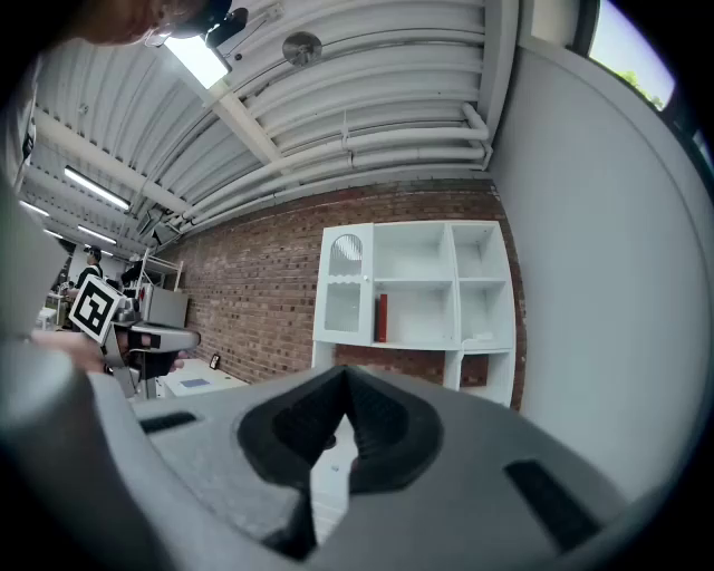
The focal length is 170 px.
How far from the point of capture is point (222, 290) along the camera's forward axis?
5.064 ft

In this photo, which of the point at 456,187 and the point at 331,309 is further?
the point at 456,187

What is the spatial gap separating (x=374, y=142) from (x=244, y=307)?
1697mm

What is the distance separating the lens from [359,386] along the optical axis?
0.302 ft

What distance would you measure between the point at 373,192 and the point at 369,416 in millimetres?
1524

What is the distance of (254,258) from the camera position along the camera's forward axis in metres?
1.505

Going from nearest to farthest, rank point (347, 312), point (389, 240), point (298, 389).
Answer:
point (298, 389), point (347, 312), point (389, 240)

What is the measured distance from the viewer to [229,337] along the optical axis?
137.7 centimetres

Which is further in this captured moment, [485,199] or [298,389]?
[485,199]

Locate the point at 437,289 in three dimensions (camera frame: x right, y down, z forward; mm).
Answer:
(488, 30, 913)

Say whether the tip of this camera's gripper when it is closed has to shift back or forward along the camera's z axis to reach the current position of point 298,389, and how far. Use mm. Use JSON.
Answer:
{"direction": "back", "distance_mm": 32}

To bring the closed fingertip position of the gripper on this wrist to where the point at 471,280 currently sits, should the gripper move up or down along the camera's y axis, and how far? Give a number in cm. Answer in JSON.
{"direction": "up", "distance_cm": 7.1}

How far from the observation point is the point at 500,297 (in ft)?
2.325

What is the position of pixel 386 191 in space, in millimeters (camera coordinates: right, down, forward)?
(279, -782, 1298)

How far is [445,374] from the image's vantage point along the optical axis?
80.1 cm

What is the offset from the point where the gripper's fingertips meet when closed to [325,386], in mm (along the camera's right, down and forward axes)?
(-9, 5, -20)

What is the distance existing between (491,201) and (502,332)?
3.459ft

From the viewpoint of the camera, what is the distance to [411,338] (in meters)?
0.935

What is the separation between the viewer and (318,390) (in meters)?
0.080

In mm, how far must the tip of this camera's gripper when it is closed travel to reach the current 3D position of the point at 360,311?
700

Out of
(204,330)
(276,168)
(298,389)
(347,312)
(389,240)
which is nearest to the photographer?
(298,389)

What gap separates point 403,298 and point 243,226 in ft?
6.112

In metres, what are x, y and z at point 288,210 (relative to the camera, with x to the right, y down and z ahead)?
(-0.646, -0.738, 1.540)

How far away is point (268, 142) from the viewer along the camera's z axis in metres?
1.143

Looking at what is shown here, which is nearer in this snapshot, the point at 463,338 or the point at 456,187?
the point at 463,338

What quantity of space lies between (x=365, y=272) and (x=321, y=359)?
540mm

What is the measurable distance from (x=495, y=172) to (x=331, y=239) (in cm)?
148.9
